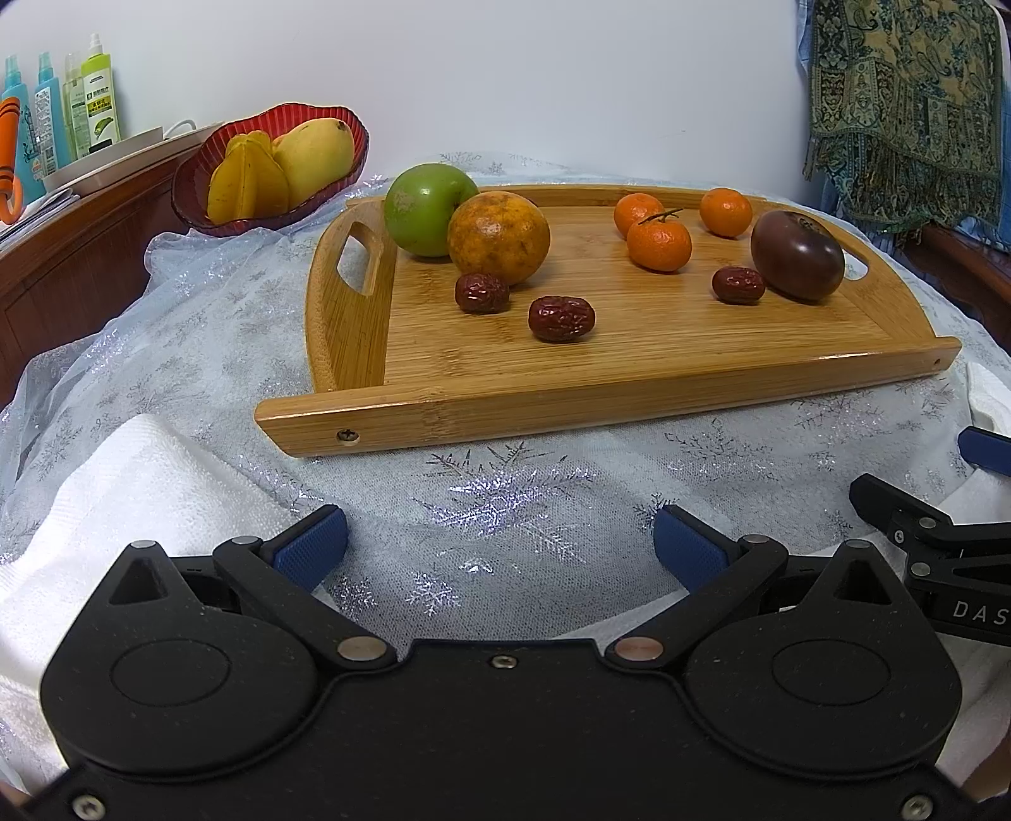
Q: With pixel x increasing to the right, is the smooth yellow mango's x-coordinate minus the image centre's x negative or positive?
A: negative
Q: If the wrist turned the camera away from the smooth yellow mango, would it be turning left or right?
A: right
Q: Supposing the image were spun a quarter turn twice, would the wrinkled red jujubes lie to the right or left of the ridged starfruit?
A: left
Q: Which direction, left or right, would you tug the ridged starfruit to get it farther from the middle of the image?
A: left
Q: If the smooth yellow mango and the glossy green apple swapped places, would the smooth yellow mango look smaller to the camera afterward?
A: no
